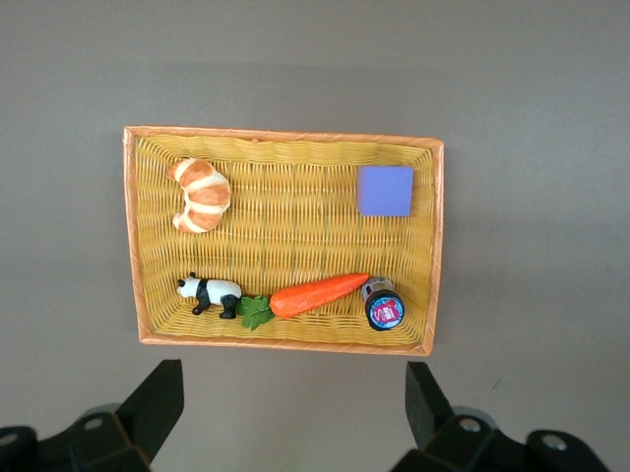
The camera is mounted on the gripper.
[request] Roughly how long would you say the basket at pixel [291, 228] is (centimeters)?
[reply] around 39.8 cm
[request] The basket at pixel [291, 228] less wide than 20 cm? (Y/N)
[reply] N
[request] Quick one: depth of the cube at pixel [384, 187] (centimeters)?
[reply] I'd say 46.8 cm.
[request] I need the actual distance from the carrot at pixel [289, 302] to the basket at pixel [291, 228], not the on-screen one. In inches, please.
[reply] About 4.1 in, straight-line.
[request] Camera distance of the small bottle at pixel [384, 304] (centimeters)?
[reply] 47.1 cm, roughly.
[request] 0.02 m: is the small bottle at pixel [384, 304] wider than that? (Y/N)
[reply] Y
